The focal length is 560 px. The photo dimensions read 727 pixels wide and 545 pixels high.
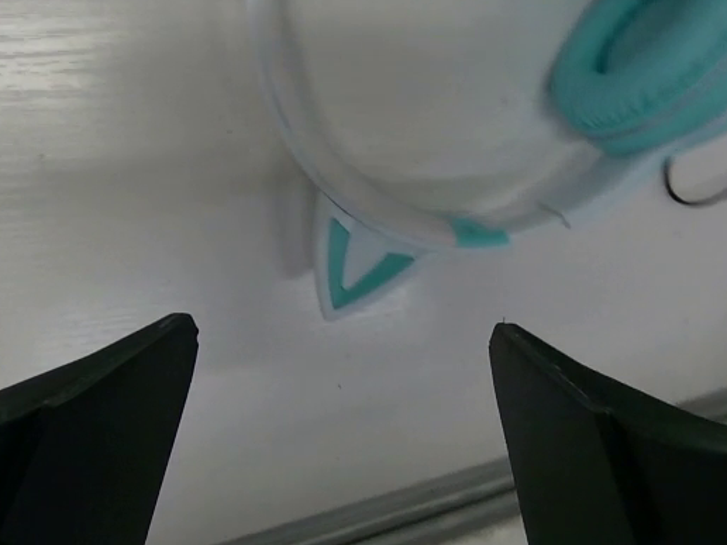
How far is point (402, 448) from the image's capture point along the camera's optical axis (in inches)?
11.25

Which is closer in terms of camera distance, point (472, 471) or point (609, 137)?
point (609, 137)

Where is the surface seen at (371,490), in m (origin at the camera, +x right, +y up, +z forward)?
(0.004, -0.113, 0.288)

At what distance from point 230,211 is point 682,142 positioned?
0.179 m

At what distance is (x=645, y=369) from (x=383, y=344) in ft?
0.593

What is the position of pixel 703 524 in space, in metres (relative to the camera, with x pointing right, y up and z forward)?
(0.035, -0.026, 0.056)

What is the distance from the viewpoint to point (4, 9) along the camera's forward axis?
0.171 meters

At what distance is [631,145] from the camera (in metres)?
0.221

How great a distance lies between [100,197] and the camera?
198 mm

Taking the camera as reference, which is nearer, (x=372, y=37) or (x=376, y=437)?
(x=372, y=37)

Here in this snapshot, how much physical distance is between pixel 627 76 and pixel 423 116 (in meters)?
0.079

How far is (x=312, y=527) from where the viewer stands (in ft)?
0.926

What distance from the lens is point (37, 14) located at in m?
0.175

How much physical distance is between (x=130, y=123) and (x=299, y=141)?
6.1 centimetres

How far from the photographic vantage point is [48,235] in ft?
0.641

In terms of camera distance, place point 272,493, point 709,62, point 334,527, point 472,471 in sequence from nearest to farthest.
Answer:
point 709,62 → point 272,493 → point 334,527 → point 472,471

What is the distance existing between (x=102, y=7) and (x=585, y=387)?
186 mm

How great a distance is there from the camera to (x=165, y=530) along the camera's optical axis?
25.1 centimetres

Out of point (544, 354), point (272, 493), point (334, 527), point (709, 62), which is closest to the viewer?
point (544, 354)

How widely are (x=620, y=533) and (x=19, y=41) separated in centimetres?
20.8

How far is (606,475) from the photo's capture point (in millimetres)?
74

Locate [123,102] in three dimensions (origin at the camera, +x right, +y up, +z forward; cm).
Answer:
(-8.4, 5.9, 19.1)

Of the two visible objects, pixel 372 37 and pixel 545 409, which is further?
pixel 372 37
